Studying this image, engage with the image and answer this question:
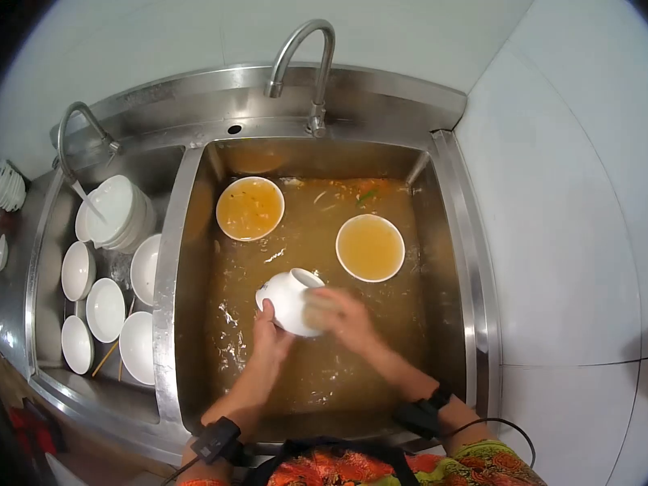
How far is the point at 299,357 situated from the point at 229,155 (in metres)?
0.483

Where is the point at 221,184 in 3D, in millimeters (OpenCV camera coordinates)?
(-263, -150, 590)

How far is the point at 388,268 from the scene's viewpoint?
55.7cm

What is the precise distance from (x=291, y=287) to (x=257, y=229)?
0.173 meters

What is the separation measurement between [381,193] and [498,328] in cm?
42.8

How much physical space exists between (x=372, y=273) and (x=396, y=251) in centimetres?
8.1

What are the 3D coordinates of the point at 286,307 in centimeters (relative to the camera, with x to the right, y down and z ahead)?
(-7.4, 12.4, 46.8)

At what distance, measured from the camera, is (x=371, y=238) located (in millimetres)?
562

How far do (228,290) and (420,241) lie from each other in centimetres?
47.0

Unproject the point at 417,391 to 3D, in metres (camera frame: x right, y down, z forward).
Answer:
(0.129, 0.211, 0.290)

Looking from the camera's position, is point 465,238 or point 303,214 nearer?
point 465,238

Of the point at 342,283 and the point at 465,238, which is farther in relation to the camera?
the point at 342,283

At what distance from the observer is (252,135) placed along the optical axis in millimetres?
490

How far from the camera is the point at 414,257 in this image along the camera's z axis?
1.878 feet

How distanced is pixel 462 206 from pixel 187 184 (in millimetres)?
558

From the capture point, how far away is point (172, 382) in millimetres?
306

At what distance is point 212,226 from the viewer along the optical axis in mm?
561

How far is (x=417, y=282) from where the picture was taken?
1.780 ft

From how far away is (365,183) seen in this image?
630 mm

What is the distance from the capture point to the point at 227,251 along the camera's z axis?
553mm
